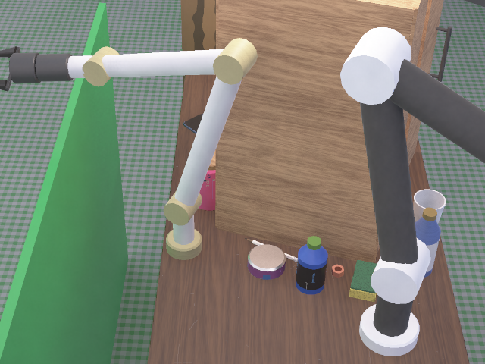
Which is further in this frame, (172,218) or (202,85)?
(202,85)

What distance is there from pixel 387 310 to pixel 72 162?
2.718 ft

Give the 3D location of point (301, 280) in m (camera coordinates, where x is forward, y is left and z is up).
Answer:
(1.870, -0.129, -0.214)

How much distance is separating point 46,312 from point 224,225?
45.7 cm

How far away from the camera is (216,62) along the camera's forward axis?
5.218ft

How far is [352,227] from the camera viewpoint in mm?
1911

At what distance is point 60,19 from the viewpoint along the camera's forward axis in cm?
445.7

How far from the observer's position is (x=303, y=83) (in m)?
1.717

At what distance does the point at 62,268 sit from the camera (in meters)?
1.977

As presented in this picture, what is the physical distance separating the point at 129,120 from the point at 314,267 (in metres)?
2.108

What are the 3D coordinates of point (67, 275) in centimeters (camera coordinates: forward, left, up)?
(203.1, 41.3, -22.0)

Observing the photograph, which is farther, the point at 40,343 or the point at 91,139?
the point at 91,139

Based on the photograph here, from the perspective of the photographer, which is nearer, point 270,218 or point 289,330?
point 289,330

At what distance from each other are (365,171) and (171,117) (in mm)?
2099

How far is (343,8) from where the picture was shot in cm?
159.1

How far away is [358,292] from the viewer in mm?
1866

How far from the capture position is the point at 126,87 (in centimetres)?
398.4
